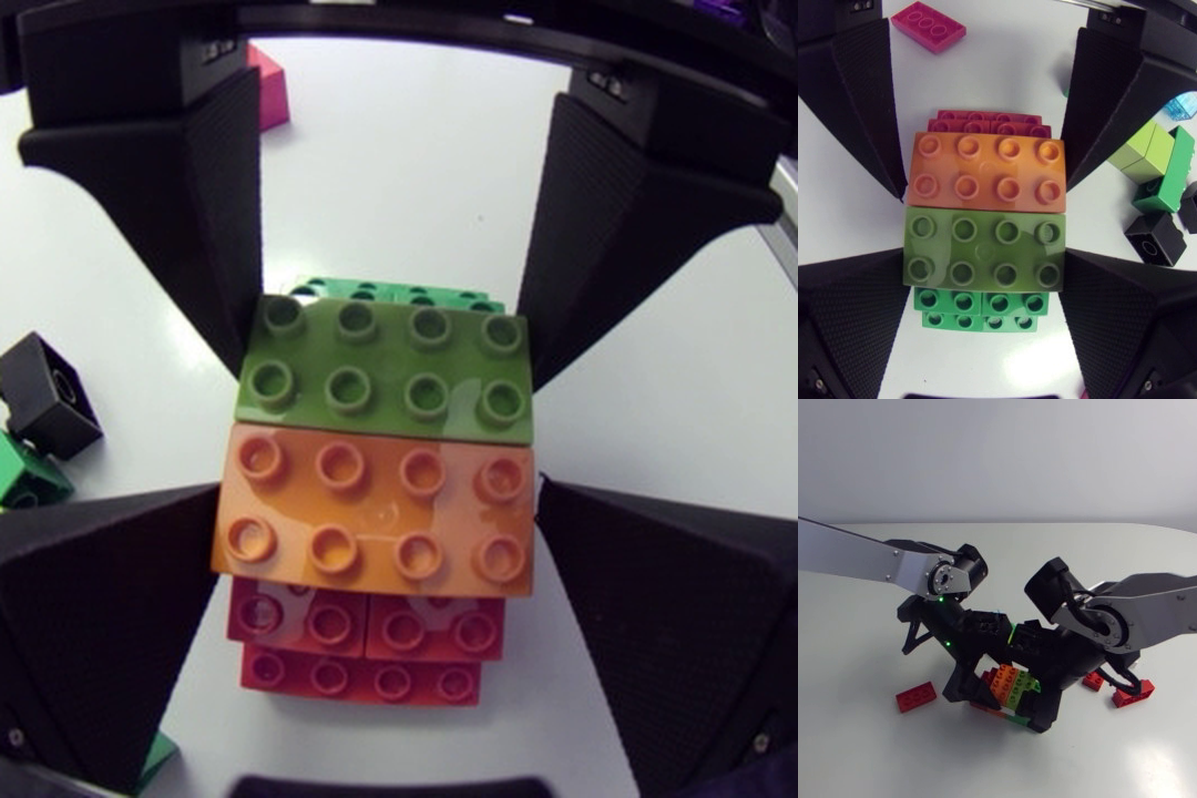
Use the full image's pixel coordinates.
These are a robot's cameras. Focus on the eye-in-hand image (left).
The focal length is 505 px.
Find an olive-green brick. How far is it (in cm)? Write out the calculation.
Pixel: (384, 382)
Edges: (244, 358), (531, 380)
Span in the image = √((531 - 244)² + (380 - 358)²) = 288 px
Physical span ≈ 6.2 cm
Depth = focal length · physical span / span in the image = 505 · 6.2 / 288 = 10.9 cm
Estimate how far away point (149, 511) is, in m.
0.07
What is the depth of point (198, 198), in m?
0.07
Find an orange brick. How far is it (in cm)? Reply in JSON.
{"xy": [378, 508], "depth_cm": 9.3}
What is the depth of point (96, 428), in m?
0.15
